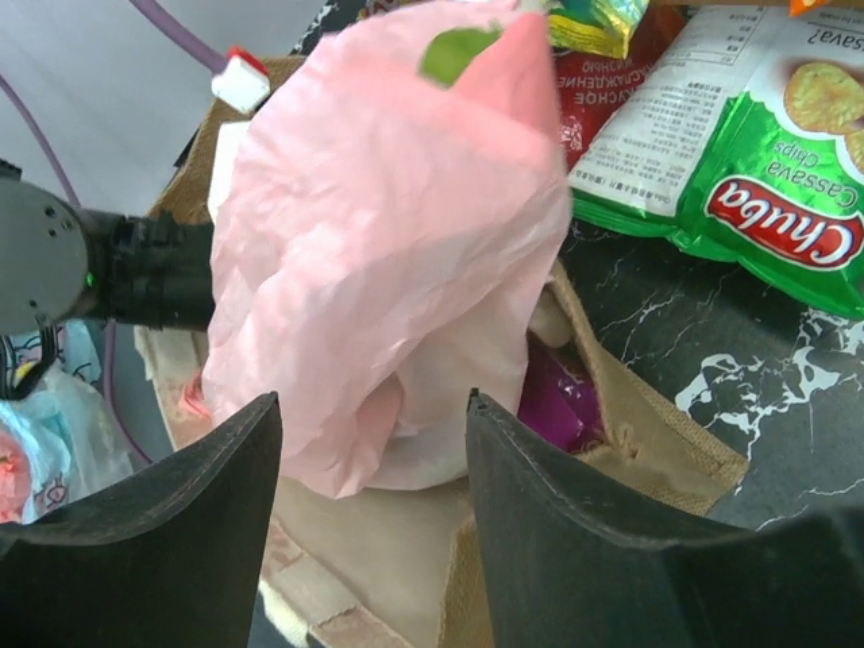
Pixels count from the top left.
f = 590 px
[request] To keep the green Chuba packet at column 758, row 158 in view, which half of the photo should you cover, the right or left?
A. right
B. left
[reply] B.
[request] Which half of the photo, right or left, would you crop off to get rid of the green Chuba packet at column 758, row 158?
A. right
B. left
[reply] A.
